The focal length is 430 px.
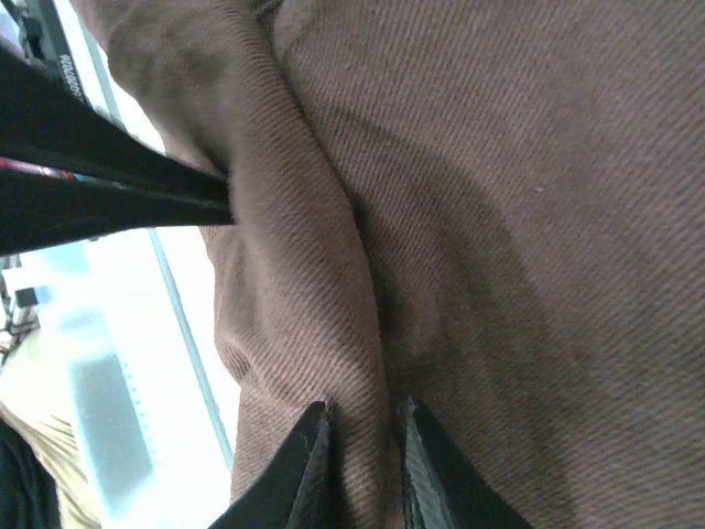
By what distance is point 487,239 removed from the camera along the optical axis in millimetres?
100

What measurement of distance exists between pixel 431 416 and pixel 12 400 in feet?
3.582

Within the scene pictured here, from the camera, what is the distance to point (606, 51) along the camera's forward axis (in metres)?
0.082

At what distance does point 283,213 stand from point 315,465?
2.05 inches

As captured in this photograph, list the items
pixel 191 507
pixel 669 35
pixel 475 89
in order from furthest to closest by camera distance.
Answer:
pixel 191 507 → pixel 475 89 → pixel 669 35

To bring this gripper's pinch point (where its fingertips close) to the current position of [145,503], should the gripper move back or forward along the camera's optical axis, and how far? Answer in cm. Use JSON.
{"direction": "forward", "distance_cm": 32.6}

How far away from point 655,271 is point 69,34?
390mm

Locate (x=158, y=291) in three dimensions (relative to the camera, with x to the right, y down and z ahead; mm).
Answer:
(-129, 17, 279)

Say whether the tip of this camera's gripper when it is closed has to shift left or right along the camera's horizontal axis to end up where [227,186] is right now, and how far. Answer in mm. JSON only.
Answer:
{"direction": "left", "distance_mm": 37}

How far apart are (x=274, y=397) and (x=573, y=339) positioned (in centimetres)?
6.7

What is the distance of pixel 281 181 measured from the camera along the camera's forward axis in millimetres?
98

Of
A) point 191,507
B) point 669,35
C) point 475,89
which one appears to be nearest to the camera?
point 669,35

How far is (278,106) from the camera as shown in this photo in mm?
103

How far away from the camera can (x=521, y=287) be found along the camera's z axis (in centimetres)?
9.8

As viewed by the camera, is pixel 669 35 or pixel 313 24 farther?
pixel 313 24

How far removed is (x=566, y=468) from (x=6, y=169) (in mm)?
127

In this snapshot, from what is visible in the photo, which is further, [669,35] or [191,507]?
[191,507]

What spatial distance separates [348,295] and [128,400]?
378mm

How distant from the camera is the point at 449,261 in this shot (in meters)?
0.105

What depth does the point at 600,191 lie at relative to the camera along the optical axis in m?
0.087

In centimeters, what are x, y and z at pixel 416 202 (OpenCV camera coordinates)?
(1.4, -1.5, 10.5)

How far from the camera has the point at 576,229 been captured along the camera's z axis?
0.090m

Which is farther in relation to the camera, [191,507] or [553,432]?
[191,507]

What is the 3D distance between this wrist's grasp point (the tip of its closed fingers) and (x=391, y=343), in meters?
0.023

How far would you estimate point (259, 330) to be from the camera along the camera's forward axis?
103 millimetres

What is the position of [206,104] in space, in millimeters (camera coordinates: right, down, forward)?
(-39, -42, 112)

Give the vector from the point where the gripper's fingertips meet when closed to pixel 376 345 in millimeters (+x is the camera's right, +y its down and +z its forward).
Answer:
(2, -17, 0)
